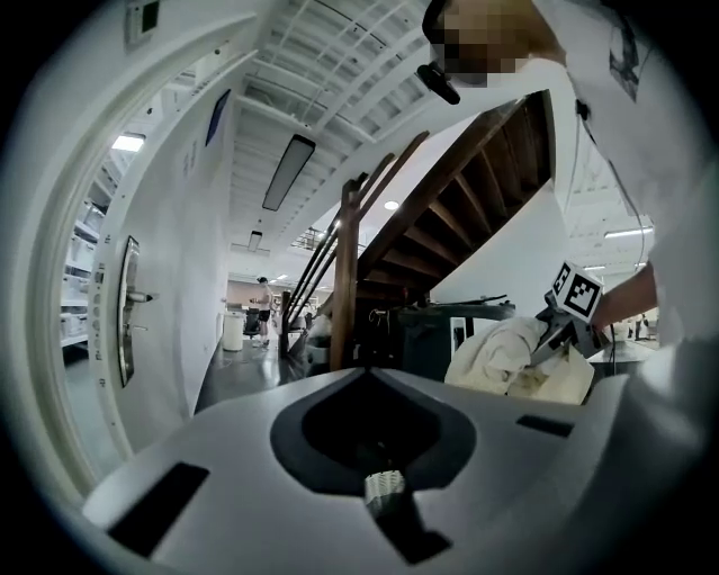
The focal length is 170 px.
- Estimate depth: the wooden staircase at x=450, y=224. A rough figure will do.
- 133 cm
- Identify whichever of the spot at x=329, y=176 and the spot at x=285, y=206 lies farther from the camera.
- the spot at x=285, y=206
- Which object has the greater depth, the spot at x=359, y=360 or the spot at x=350, y=232?
- the spot at x=359, y=360
- Is it more than 55 cm from the camera to the spot at x=409, y=205?
- yes
- Farther one, the spot at x=358, y=225 or the spot at x=318, y=260?
- the spot at x=318, y=260
- Tell me the distance between the wooden staircase at x=450, y=224 and the spot at x=359, y=360. A rough figure will do.
- 168 cm
